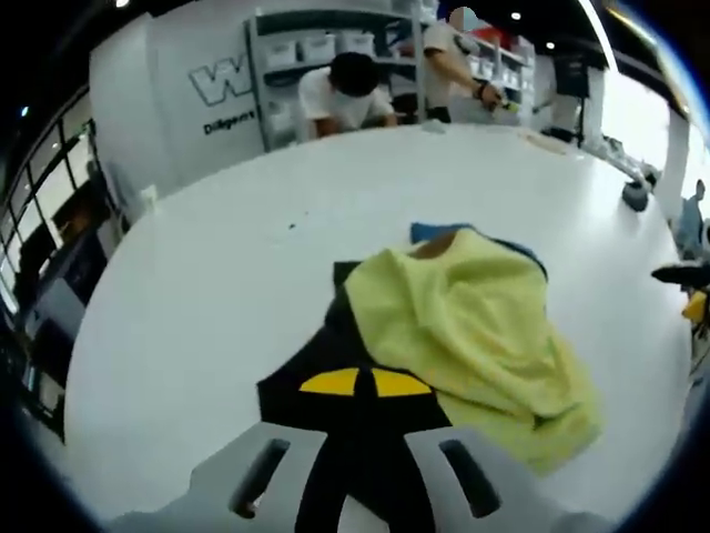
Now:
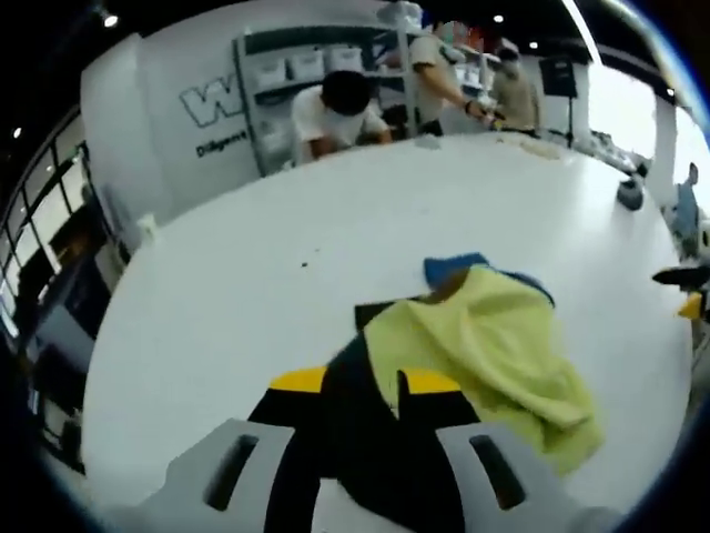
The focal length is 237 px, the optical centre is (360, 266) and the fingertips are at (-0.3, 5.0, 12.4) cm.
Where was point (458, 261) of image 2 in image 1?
[446, 228]
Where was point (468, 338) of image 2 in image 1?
[443, 303]
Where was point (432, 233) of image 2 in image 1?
[425, 205]
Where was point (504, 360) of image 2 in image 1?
[481, 332]
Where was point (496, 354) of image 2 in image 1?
[473, 325]
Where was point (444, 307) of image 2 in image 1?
[421, 263]
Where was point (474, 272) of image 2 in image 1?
[459, 236]
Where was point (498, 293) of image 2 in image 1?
[483, 258]
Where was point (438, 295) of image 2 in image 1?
[418, 255]
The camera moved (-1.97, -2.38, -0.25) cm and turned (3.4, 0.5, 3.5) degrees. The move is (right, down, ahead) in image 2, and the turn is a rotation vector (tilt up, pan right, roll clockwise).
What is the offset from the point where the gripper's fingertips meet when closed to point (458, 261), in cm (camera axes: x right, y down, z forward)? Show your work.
In image 1: (446, 228)
Lens distortion: too large to triangulate
Depth by eye: about 27.1 cm
Right of the camera: about 12.0 cm
Down from the camera: about -0.6 cm
Offset = (right, down, depth) - fingertips = (12.0, -0.6, 27.1) - (-0.3, 5.0, 12.4) = (12.3, -5.6, 14.7) cm
Between the fingers? no
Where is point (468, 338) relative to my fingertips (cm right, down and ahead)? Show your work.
In image 1: (443, 303)
Lens distortion: too large to triangulate
Depth by eye: about 14.5 cm
Right of the camera: about 7.4 cm
Down from the camera: about 4.9 cm
Offset = (right, down, depth) - fingertips = (7.4, 4.9, 14.5) - (-0.3, 5.0, 12.4) = (7.7, -0.1, 2.1) cm
Between the fingers? no
